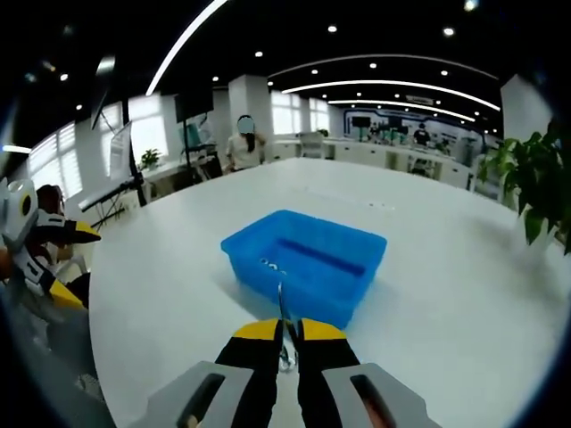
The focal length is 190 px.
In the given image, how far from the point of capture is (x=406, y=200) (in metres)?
0.454

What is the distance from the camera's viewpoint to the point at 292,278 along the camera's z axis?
0.167 metres

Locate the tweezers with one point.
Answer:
[281,308]

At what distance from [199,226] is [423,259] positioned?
436 mm

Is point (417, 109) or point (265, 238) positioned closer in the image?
point (265, 238)

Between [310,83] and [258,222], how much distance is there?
5.801 m

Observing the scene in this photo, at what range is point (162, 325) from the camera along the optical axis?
164mm

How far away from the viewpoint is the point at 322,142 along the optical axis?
276.2 cm

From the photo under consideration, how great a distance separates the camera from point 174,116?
335.4cm

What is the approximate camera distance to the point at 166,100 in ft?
9.886

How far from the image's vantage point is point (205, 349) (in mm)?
147

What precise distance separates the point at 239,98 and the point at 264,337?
4.745m

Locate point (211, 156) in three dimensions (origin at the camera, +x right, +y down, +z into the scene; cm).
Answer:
(-98.2, -92.5, 215.1)

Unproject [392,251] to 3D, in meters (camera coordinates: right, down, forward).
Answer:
(0.166, 0.035, 0.267)

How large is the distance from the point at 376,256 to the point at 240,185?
0.559 metres

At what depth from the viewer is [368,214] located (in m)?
0.387

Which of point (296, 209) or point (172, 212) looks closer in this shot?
point (296, 209)

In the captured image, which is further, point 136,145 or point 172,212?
point 136,145

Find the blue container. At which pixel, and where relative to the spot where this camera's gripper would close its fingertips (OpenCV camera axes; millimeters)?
(312,259), offset (31, -19, 138)
